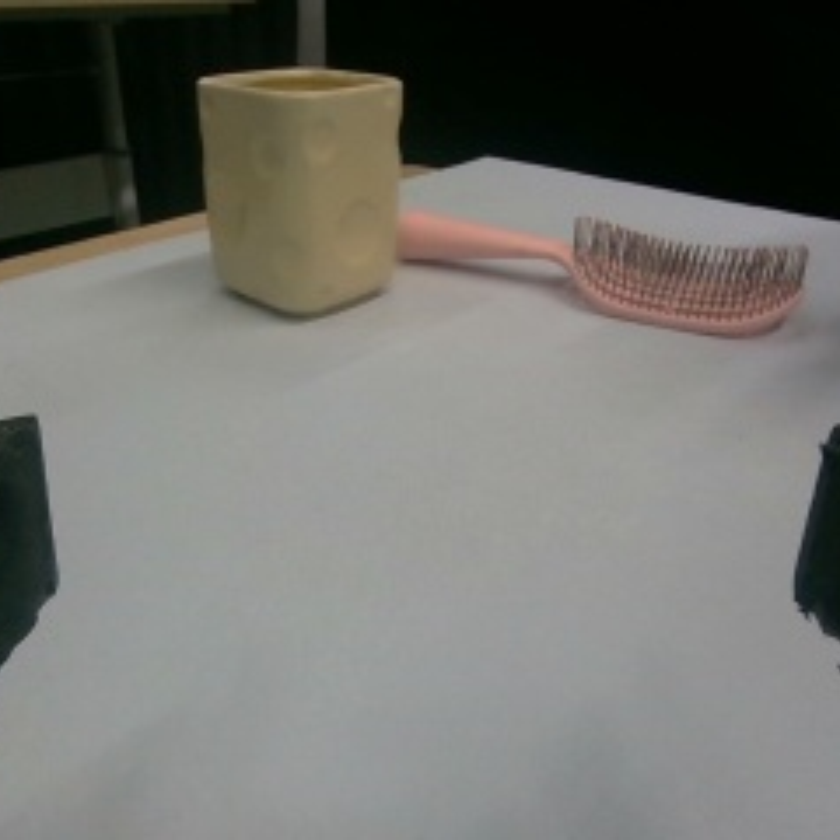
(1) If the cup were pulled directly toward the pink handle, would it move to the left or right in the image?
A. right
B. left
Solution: A. right
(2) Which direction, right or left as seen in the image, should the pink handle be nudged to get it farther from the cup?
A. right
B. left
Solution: A. right
